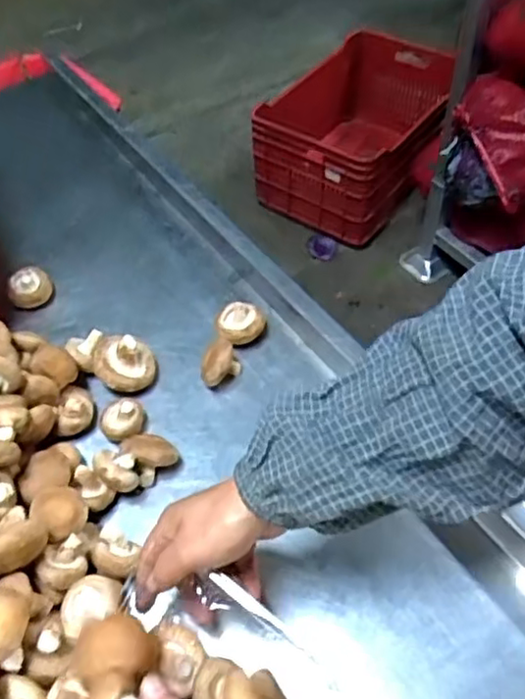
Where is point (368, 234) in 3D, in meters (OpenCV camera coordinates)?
(0.304, -0.331, 1.874)

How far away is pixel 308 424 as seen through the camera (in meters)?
0.42

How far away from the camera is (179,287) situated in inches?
30.80

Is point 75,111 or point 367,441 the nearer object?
point 367,441

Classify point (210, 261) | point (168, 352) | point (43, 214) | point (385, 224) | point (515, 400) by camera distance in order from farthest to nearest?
point (385, 224) → point (43, 214) → point (210, 261) → point (168, 352) → point (515, 400)

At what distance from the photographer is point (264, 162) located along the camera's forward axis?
6.238ft

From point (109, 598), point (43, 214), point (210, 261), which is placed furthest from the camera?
point (43, 214)

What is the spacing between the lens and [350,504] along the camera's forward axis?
0.41 meters

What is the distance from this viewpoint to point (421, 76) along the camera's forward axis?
2.02 meters

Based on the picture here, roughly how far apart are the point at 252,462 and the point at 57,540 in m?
0.20

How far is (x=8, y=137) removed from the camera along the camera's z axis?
100.6 cm

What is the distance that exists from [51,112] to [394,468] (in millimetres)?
827

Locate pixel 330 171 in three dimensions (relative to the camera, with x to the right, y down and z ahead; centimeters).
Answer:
(18.2, -48.1, 174.2)

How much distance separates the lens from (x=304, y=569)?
1.852 feet

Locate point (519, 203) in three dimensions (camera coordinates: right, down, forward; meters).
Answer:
(0.535, -0.305, 1.363)

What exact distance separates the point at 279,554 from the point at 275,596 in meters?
0.04

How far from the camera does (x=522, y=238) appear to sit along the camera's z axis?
1.56 meters

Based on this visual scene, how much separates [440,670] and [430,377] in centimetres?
26.3

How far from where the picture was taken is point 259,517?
0.44 meters

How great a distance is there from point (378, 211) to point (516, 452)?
1498 mm

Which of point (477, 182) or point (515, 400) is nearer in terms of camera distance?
point (515, 400)

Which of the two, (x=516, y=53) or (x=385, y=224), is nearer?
(x=516, y=53)

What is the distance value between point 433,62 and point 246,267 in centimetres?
154.2
